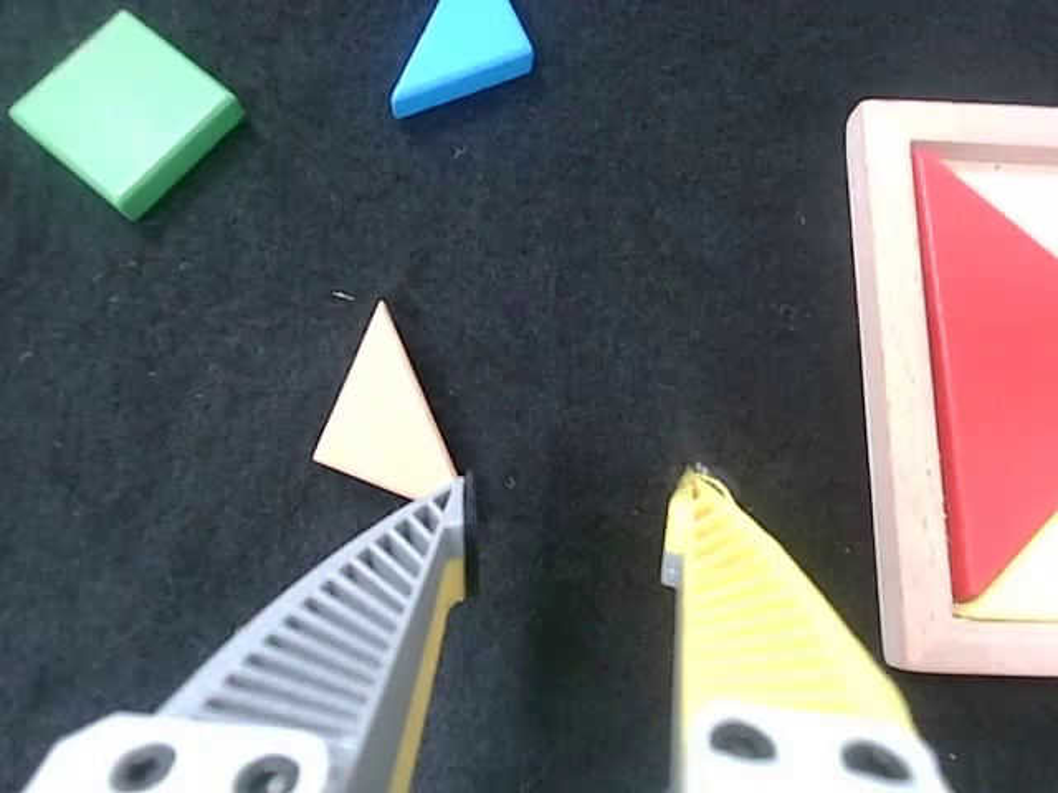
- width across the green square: 3.6 cm
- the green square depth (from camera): 16.1 cm
